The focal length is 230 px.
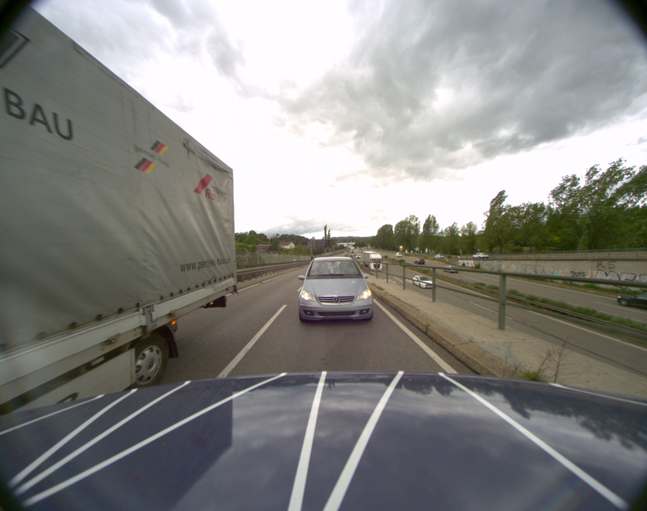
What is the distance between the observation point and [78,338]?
5.77ft

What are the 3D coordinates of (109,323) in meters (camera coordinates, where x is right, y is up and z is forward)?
(-1.88, -0.58, 1.99)

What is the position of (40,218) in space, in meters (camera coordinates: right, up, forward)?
(-1.84, 0.25, 1.47)

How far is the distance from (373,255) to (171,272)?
174ft

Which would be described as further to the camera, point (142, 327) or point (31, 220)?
point (142, 327)

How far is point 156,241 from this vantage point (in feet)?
8.36

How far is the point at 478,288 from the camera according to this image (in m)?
29.4

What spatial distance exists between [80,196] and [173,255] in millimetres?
1162

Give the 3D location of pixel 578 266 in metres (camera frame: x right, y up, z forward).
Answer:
(34.96, -1.17, 31.26)

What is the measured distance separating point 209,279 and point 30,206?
236 cm

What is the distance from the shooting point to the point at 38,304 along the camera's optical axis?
4.85 ft

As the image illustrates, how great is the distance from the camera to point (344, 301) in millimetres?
5017

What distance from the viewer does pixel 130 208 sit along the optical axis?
2.21 meters

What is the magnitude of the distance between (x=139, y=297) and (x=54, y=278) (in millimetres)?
784

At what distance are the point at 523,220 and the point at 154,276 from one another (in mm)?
61656

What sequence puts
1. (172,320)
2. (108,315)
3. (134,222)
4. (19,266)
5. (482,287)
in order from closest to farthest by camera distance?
(19,266)
(108,315)
(134,222)
(172,320)
(482,287)

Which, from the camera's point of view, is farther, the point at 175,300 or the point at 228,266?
the point at 228,266

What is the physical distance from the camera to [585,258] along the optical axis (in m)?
30.4

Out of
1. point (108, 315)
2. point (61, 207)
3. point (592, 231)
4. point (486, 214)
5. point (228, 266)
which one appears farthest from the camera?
point (486, 214)

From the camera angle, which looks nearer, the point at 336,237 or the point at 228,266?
the point at 228,266

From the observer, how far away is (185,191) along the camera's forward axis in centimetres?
313

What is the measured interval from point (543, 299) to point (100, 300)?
29.3 m

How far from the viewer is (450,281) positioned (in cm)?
3646
